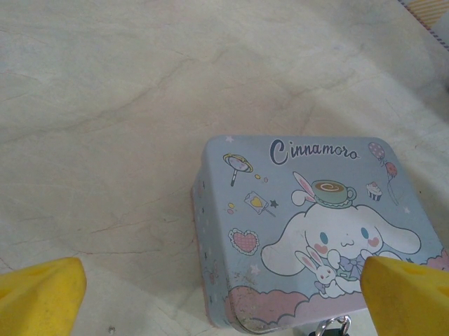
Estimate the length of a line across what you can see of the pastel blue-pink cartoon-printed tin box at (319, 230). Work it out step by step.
Actual size: about 12.9 cm
Edge pixels: (308, 137), (331, 317)
Size in the image = sqrt((331 - 308)^2 + (317 - 137)^2) = 181 px
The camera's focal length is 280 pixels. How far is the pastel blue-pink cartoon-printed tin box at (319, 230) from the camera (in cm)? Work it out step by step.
Depth = focal length * actual size / size in the image = 280 * 12.9 / 181 = 20.0 cm
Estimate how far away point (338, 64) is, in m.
0.44
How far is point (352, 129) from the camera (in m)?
0.36
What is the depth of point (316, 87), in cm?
38.8
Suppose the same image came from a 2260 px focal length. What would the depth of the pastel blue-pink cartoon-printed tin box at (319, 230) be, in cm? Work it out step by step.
Depth = focal length * actual size / size in the image = 2260 * 12.9 / 181 = 161.1 cm
